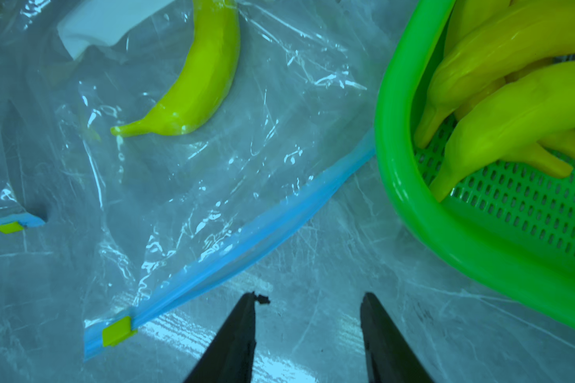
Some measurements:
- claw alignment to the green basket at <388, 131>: right: 3.5 cm, up: 4.5 cm
